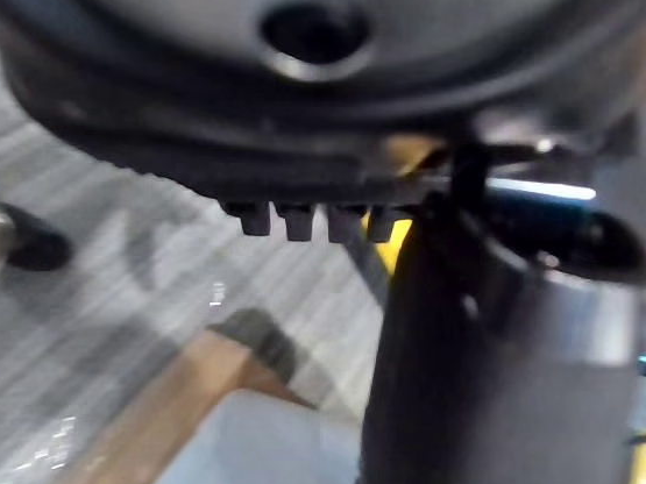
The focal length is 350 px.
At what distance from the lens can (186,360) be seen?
0.56 meters

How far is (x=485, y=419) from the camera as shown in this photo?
4.9 cm

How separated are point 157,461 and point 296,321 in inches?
17.51

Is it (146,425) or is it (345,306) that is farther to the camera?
(345,306)

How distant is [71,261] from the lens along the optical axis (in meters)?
0.56

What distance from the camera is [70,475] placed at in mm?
516

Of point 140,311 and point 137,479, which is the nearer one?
point 137,479

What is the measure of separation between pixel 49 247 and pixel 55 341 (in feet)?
0.49

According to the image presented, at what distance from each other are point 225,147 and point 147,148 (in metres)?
0.01

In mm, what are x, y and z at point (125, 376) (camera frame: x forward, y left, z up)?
(607, 348, -237)

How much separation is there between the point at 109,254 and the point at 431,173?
0.66 metres

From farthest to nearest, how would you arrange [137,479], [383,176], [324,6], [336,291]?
[336,291], [137,479], [383,176], [324,6]

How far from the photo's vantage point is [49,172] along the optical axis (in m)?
0.55

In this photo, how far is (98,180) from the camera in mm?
588

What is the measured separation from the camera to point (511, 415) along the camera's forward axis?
4.8 centimetres

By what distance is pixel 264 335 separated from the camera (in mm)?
789

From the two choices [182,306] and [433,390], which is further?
[182,306]

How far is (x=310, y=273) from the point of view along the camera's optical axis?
0.88 m

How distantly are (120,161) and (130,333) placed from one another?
651 mm

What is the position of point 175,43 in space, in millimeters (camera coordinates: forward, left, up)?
(49, 20, 27)

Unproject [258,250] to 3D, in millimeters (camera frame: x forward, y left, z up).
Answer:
(779, 144, -22)

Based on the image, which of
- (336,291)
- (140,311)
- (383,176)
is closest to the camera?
(383,176)

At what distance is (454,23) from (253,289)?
756 mm
